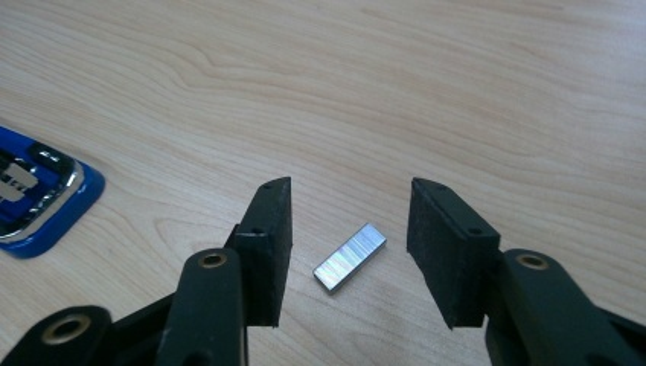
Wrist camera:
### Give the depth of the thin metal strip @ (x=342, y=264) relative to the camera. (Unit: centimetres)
14.9 cm

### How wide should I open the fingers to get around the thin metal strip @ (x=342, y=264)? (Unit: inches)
0.5 in

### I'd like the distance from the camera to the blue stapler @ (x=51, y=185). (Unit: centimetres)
17.4 cm

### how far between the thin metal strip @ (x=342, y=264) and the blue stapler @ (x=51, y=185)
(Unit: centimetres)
15.8 cm

